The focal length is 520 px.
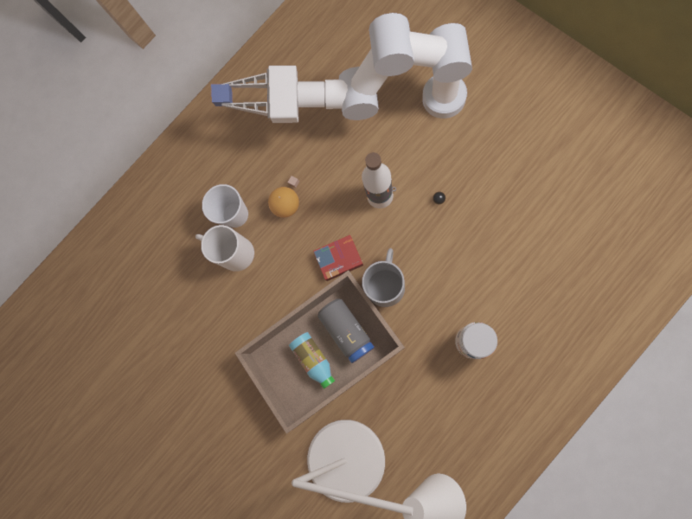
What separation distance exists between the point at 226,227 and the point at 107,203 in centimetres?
37.7

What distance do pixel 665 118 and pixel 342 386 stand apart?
93.3 cm

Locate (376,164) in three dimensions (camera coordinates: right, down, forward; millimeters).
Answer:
(58, -179, 978)

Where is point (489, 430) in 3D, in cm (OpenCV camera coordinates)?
(30.0, 35.8, 108.8)

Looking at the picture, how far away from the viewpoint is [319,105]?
3.619 ft

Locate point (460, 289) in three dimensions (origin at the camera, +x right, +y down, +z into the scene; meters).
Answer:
(0.253, 0.066, 1.146)

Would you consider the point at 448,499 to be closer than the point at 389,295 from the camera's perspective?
Yes

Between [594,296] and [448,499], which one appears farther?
[594,296]

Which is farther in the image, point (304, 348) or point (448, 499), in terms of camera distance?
point (304, 348)

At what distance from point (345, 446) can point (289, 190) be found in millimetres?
573

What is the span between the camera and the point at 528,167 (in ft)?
3.857

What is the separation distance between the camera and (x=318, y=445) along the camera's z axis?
1.107 meters

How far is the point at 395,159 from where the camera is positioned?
3.993 feet

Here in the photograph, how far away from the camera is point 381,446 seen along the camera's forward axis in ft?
3.594

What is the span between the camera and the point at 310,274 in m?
1.193

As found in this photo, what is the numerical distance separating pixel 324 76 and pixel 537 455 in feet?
3.235

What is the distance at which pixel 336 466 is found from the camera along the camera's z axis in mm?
1039

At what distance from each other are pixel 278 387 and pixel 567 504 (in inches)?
49.64

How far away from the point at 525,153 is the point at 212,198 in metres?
0.721

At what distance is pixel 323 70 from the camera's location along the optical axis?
1.280 meters

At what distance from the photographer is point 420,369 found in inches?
44.34
